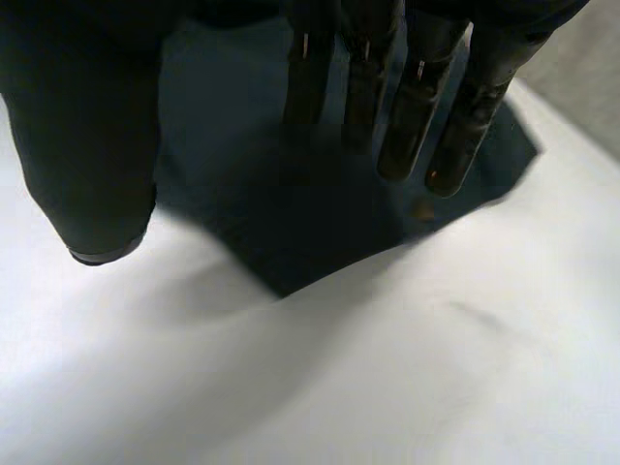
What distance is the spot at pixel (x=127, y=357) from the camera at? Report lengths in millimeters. Roughly 141 mm.
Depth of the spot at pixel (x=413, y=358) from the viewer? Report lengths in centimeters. Around 19.2 cm.
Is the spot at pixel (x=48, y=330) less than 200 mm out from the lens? Yes.
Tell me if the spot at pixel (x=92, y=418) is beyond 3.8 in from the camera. Yes.
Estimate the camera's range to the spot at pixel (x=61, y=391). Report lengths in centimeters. I'd say 12.7 cm.
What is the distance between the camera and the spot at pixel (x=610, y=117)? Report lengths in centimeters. I'd say 55.4 cm.
